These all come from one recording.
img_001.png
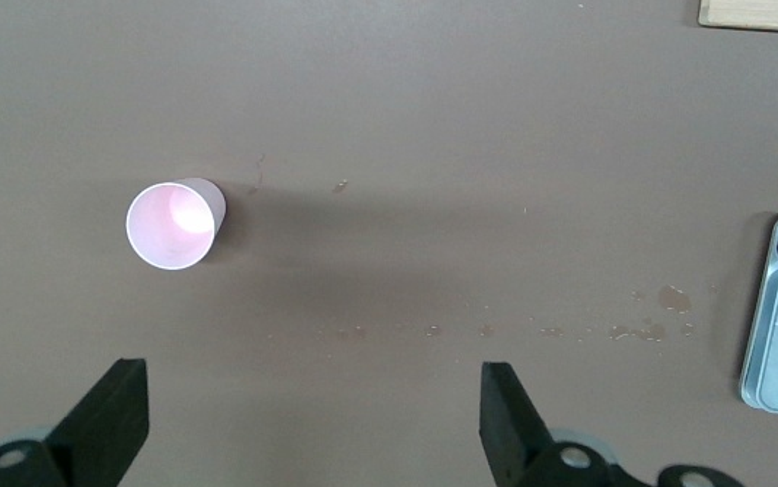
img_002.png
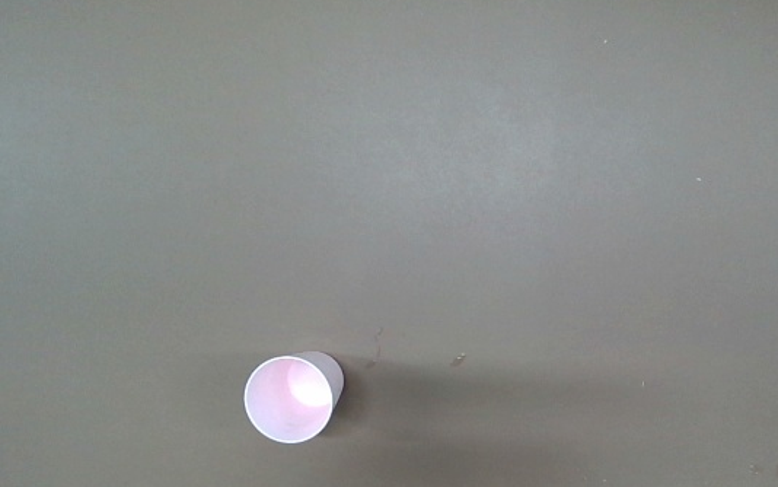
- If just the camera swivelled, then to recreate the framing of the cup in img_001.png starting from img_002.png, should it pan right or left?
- right
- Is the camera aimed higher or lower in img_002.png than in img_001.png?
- higher
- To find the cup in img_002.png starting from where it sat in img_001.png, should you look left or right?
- right
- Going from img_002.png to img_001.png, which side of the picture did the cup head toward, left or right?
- left
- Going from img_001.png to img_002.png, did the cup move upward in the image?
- no
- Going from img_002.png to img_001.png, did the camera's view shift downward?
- yes
